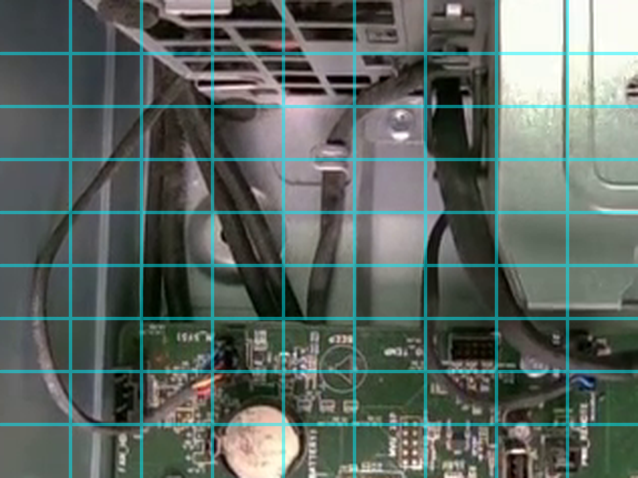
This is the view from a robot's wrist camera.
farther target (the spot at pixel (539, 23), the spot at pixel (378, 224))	the spot at pixel (378, 224)
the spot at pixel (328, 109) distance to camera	231 millimetres
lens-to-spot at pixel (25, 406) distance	181 millimetres
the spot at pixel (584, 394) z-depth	204 millimetres
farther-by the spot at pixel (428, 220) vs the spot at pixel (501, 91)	96 millimetres
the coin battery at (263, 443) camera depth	209 millimetres
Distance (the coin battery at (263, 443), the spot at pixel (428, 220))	75 millimetres
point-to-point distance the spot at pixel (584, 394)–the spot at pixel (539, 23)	113 millimetres
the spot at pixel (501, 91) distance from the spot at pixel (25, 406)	122 millimetres
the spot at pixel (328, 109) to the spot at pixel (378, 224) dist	36 millimetres
